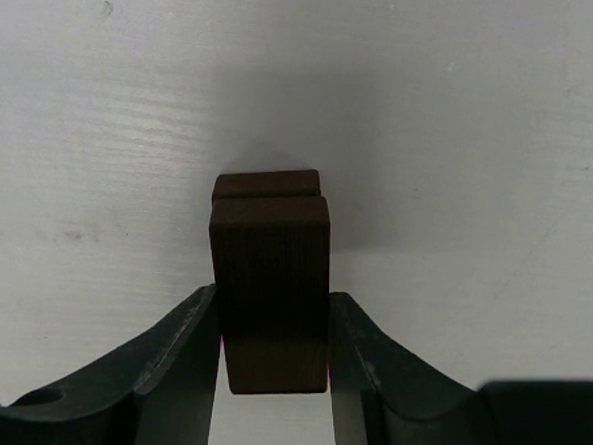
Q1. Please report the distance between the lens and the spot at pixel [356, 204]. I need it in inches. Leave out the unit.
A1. 6.2

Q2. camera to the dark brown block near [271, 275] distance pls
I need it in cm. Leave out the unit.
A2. 13.3

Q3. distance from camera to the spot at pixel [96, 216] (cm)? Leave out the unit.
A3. 15.8

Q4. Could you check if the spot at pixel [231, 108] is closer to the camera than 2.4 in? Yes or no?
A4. No.

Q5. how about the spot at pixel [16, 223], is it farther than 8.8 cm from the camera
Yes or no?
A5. Yes.

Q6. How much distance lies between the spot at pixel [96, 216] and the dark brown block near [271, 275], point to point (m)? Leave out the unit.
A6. 0.061

